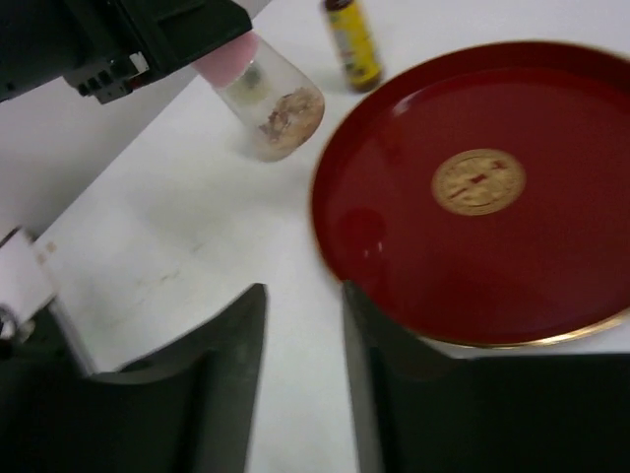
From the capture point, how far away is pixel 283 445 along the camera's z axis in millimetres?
290

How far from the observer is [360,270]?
0.334 meters

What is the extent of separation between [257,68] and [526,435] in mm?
276

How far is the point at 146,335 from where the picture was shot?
0.397m

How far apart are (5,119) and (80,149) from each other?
102 millimetres

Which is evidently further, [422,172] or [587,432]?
[422,172]

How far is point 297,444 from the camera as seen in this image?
0.939ft

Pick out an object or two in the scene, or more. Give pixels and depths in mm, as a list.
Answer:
- tray [512, 267]: 286 mm

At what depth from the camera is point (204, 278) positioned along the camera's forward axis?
1.333 feet

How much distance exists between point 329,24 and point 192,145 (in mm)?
251

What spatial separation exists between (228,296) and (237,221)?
0.294 feet

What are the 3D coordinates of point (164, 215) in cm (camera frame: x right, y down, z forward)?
(-19.1, -3.1, 48.5)

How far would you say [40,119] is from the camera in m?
0.568

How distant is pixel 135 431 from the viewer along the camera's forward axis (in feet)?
0.169

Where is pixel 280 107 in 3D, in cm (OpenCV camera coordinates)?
(-2.7, -9.9, 29.0)

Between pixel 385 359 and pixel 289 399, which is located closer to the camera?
pixel 385 359

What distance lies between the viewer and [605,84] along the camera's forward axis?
330 mm

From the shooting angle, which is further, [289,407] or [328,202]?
[328,202]
